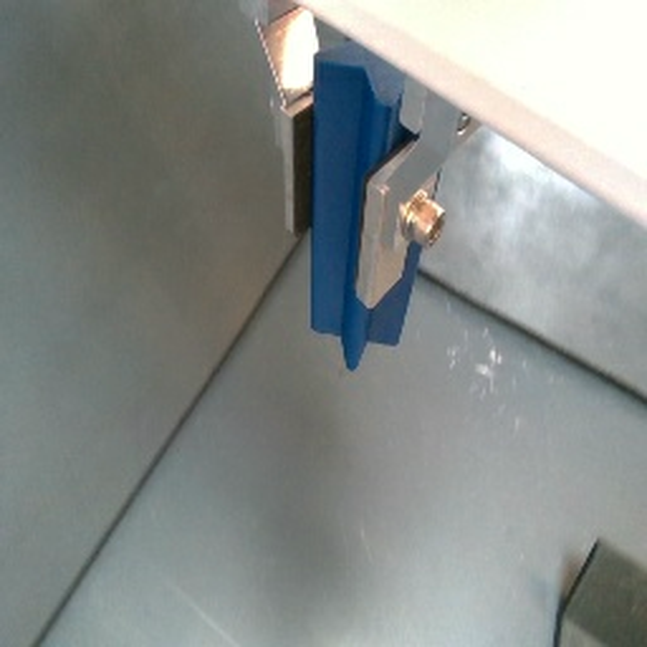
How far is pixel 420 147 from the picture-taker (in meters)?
0.106

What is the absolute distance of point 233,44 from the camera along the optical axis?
0.306 metres

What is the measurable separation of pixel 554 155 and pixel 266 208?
0.909 feet

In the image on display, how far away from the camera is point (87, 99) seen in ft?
0.760

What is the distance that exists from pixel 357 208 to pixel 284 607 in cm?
17.9

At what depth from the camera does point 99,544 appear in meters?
0.230

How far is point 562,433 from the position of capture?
0.287 m

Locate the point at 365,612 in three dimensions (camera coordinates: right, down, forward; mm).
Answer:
(29, 124, 228)

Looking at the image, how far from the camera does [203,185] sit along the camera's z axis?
0.285 meters

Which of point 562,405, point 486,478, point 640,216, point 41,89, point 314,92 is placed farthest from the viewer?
point 562,405

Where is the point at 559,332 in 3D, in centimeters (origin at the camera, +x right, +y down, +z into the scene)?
(19.3, 0.4, 31.0)

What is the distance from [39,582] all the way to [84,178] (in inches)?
6.65

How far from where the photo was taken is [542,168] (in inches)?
12.12

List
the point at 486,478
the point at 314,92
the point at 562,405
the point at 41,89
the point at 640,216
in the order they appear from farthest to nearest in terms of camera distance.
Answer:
the point at 562,405, the point at 486,478, the point at 41,89, the point at 314,92, the point at 640,216

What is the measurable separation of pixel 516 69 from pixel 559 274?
0.947ft

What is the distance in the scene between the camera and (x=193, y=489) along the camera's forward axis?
9.97 inches

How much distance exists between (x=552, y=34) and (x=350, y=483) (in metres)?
0.228

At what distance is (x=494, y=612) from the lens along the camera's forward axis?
0.232 metres

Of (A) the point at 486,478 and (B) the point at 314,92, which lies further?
(A) the point at 486,478

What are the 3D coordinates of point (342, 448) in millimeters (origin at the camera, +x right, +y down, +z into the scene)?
(18, 63, 272)

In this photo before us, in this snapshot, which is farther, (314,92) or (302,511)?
(302,511)

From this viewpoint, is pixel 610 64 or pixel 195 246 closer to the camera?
pixel 610 64

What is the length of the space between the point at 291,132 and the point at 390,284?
0.165 ft
